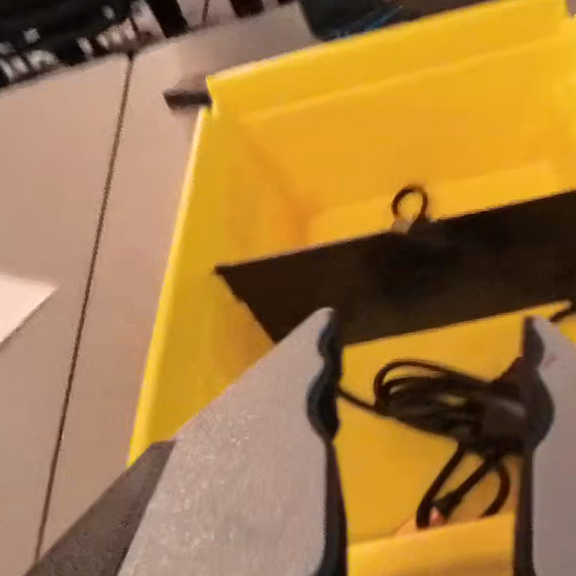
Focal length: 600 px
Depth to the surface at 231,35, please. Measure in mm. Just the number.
722
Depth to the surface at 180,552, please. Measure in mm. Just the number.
76
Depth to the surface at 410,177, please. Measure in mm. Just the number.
414
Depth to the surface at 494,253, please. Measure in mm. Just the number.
281
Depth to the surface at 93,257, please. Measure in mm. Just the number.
505
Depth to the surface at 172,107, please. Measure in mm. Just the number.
641
